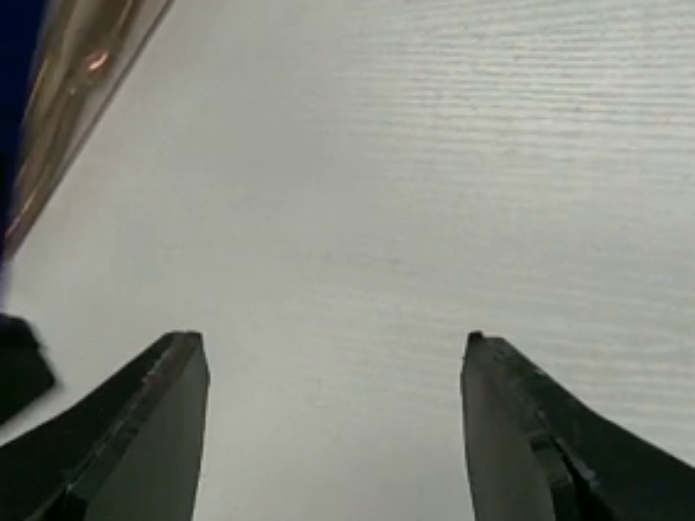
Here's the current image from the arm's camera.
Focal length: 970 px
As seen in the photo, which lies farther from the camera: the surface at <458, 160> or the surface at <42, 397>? The surface at <458, 160>.
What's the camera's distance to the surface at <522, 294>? ~31.8 centimetres.
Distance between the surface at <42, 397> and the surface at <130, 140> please ~18.6 centimetres.
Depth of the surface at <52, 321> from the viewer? ~44.8 centimetres.
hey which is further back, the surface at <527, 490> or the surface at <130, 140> The surface at <130, 140>.
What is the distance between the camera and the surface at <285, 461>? ~36.8 centimetres.
